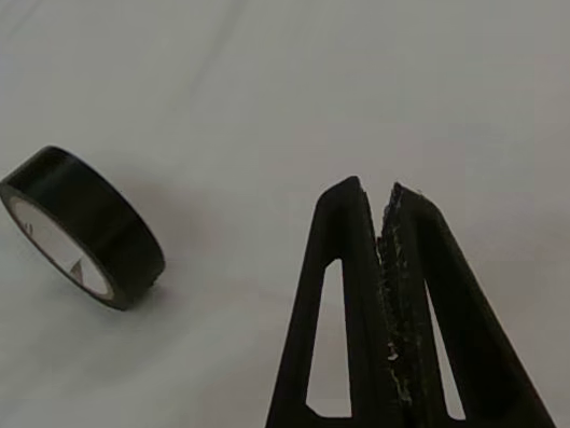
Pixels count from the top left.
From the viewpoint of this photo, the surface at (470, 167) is 0.241 meters away.
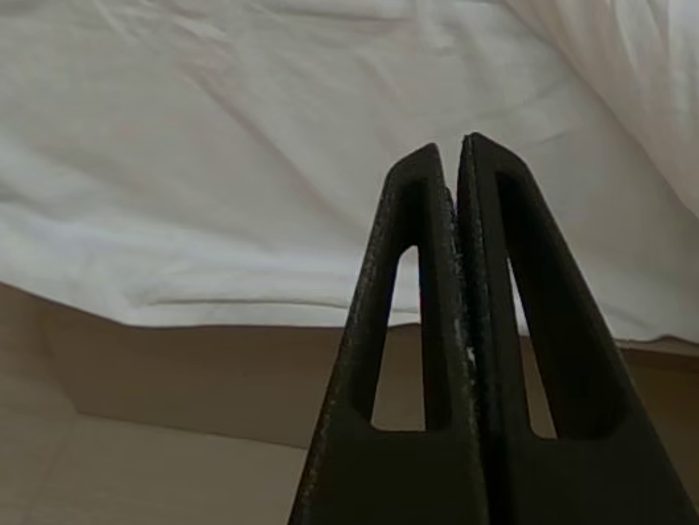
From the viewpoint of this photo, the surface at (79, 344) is 0.797 meters away.
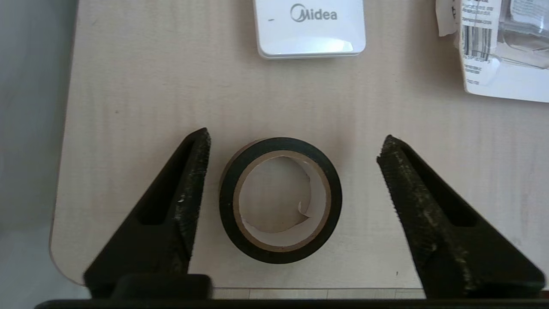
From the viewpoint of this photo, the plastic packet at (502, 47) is 0.143 meters away.
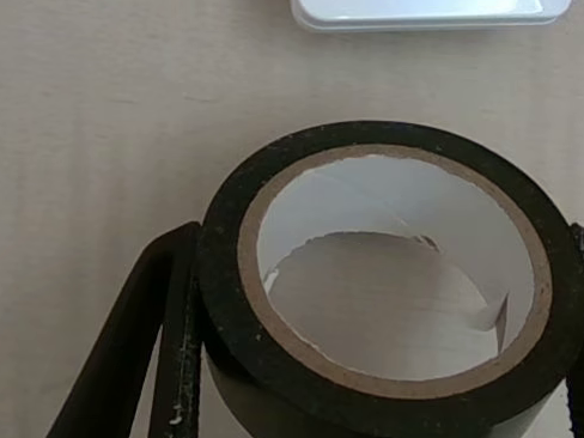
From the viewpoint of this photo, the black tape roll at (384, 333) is 0.149 meters away.
